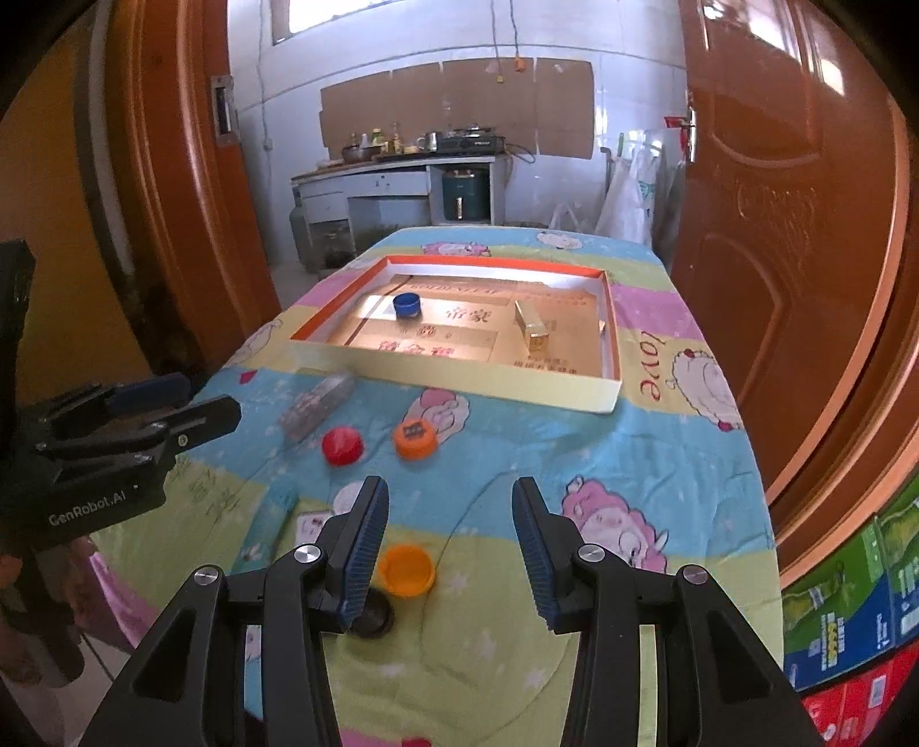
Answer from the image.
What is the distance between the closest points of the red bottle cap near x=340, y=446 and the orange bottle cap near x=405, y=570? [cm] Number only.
8
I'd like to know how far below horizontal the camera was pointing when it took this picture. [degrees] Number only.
38
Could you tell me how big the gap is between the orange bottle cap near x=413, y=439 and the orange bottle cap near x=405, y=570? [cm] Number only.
7
